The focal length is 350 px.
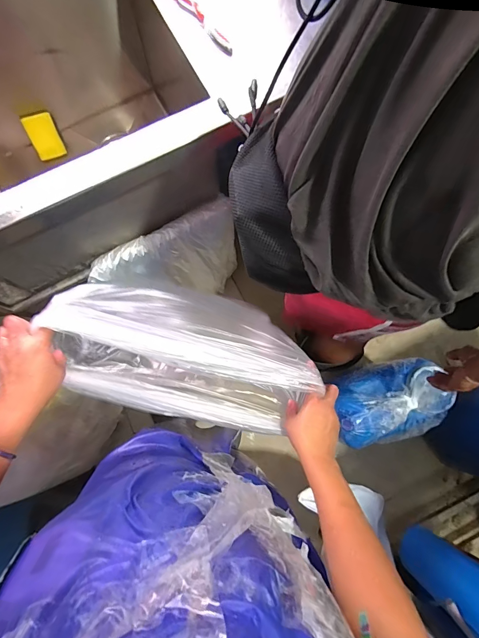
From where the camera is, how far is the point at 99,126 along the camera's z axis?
1.024m

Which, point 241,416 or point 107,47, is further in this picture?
point 107,47

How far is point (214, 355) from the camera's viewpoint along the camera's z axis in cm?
52.0

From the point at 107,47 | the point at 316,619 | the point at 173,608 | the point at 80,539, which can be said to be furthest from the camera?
the point at 107,47

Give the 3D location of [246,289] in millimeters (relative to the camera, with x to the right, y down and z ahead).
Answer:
(28, -119, 1393)

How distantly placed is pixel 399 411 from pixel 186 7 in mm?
955

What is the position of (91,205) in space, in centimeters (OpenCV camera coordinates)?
(-27.0, -20.6, 62.2)

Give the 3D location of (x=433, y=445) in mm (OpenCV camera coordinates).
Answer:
(665, 437, 1207)

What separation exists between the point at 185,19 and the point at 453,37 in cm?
53.6

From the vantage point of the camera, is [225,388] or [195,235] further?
[195,235]

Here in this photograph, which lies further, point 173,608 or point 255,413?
point 255,413

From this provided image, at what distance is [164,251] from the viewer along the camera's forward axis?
0.852m

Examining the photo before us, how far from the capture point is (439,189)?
0.261 m

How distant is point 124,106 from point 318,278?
93.3cm

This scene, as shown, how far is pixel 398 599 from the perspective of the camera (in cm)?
34.8

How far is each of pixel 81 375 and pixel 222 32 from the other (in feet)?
2.021

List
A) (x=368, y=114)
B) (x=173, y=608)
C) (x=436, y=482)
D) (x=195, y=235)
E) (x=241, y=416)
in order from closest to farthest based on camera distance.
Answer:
(x=173, y=608) → (x=368, y=114) → (x=241, y=416) → (x=195, y=235) → (x=436, y=482)

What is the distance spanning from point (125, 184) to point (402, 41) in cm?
46.5

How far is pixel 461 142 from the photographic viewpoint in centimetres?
23.7

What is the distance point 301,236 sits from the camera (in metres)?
0.378

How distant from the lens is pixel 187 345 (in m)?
0.517

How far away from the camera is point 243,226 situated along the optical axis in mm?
431

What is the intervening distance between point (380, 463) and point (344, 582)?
3.717ft
